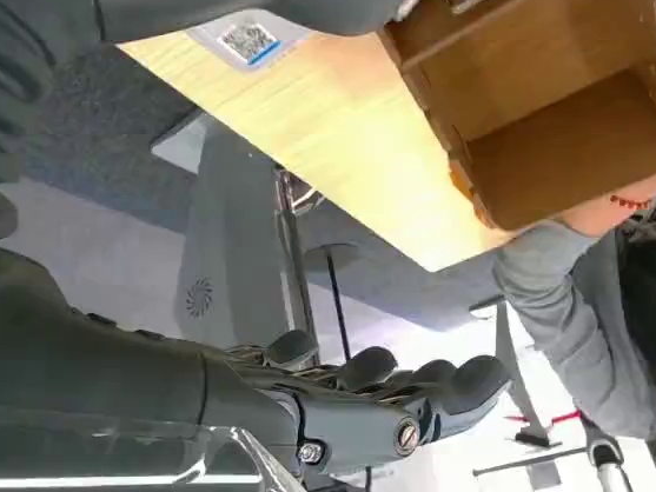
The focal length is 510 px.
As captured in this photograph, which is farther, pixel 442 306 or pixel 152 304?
pixel 442 306

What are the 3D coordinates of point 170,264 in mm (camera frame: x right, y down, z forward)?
(-654, 77, 2166)

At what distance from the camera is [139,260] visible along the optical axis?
2083 millimetres

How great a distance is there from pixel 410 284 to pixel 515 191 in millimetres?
2761

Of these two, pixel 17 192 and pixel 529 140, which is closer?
pixel 529 140

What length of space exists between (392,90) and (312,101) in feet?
0.186

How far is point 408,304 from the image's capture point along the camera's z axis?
3.324 meters

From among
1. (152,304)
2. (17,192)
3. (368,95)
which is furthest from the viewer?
(152,304)

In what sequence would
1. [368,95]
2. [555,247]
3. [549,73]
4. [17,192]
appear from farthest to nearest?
1. [17,192]
2. [555,247]
3. [368,95]
4. [549,73]

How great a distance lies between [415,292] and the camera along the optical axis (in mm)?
3156

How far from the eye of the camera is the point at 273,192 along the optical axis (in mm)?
1436

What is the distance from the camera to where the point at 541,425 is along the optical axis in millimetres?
3070

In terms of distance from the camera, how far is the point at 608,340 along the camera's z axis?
0.676 meters

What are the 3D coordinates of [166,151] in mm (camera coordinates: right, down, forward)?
(-452, -267, 1467)

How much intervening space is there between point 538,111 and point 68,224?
5.853ft

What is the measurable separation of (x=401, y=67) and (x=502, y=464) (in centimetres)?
490.0

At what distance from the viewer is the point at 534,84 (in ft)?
0.857

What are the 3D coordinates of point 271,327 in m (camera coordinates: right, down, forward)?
(-0.130, 0.192, 1.200)

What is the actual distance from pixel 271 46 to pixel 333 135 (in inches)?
5.08

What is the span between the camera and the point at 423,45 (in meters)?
0.206

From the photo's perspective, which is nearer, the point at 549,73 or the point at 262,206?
the point at 549,73

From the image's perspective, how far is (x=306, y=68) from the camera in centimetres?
32.5

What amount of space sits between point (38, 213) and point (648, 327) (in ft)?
5.597
